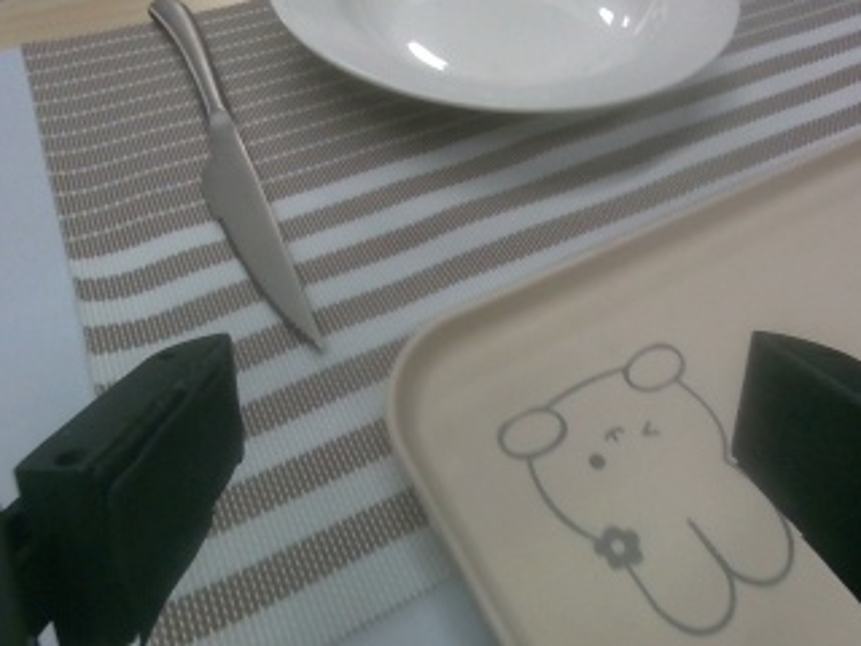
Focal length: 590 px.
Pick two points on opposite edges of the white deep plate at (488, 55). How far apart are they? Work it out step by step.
Actual span: about 15.6 cm
Edges: (318, 56), (717, 56)
Apparent span = 717 - 318 = 399 px
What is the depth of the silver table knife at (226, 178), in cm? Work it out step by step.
Actual span: about 2.1 cm
Edges: (201, 189), (251, 169)
Apparent span = sqrt((251 - 201)^2 + (189 - 169)^2) = 54 px
Distance = focal length * actual span / apparent span = 590 * 2.1 / 54 = 22.9 cm
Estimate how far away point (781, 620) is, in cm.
14.7
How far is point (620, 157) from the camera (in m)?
0.244
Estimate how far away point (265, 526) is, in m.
0.156
